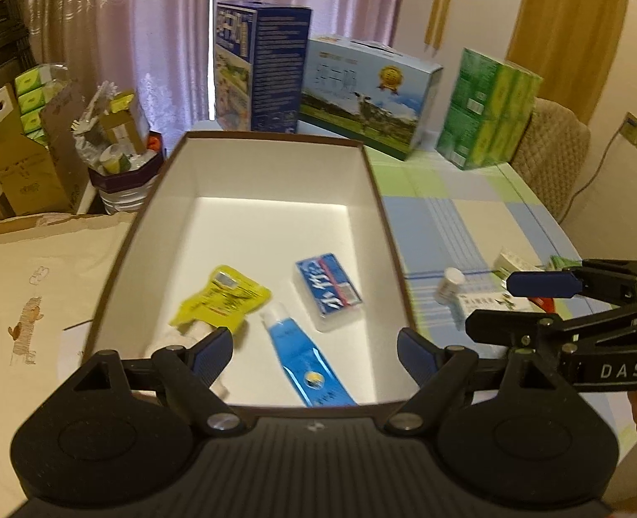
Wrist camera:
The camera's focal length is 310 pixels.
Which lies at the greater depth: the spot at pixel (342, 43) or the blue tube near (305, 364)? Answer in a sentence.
Out of the spot at pixel (342, 43) and the blue tube near (305, 364), the one further from the camera is the spot at pixel (342, 43).
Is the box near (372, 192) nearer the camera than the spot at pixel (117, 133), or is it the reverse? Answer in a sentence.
Comparing how far the box near (372, 192) and the spot at pixel (117, 133) are from the camera, the nearer is the box near (372, 192).
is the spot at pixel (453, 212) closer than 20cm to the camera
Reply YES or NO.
NO
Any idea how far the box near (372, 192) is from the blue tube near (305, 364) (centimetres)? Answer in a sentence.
The distance of the box near (372, 192) from the blue tube near (305, 364) is about 20cm.
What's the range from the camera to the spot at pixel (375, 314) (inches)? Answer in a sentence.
The camera is separated from the spot at pixel (375, 314) by 13in.
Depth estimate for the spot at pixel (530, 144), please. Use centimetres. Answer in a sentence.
Seen from the camera, the spot at pixel (530, 144) lies at a depth of 73cm.
